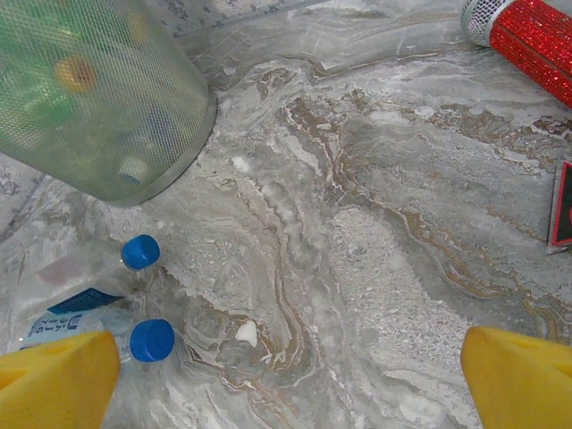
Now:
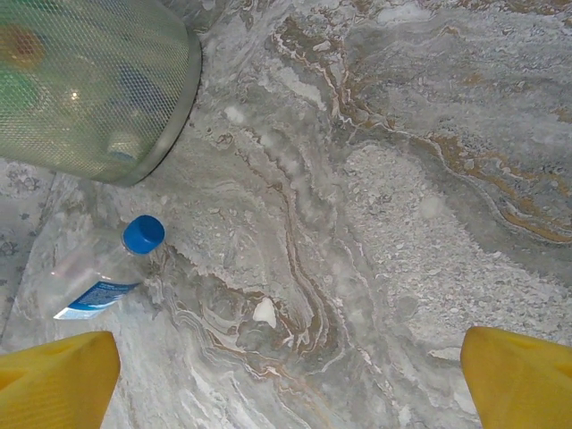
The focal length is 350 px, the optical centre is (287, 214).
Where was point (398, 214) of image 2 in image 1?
[370, 263]
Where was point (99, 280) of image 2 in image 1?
[91, 286]
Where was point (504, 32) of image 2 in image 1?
[457, 147]
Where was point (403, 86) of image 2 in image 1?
[384, 169]
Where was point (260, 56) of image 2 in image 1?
[270, 122]
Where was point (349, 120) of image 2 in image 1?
[339, 186]
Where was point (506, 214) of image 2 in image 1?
[448, 274]
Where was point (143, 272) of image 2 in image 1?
[128, 287]
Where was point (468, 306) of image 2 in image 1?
[416, 338]
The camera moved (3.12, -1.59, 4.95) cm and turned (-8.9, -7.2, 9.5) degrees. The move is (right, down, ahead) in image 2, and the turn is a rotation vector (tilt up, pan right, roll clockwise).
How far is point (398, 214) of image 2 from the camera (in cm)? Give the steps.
In image 1: (370, 263)
Lens distortion: small
Corrected for the turn = (370, 263) rotated by (8.9, 7.2, -9.5) degrees = (420, 191)
Disparity in y = 191 - 214 = -23 px
Pixels from centre = 191 - 214 = -23 px
Depth = (focal length * move down - pixels from centre * move ahead) / disparity = (350 * (-1.59) - (-23) * 4.95) / (-23) = (-556.5 - (-113.85)) / (-23) = -442.65 / (-23) = 19.2 cm
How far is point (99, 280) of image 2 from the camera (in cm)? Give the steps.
In image 1: (91, 286)
Lens distortion: small
Corrected for the turn = (91, 286) rotated by (8.9, 7.2, -9.5) degrees = (158, 254)
Disparity in x = 158 - 99 = 59 px
Pixels from centre = 158 - 287 = -129 px
Depth = (focal length * move right - pixels from centre * move ahead) / disparity = (350 * 3.12 - (-129) * 4.95) / 59 = (1092 - (-638.55)) / 59 = 1730.55 / 59 = 29.3 cm
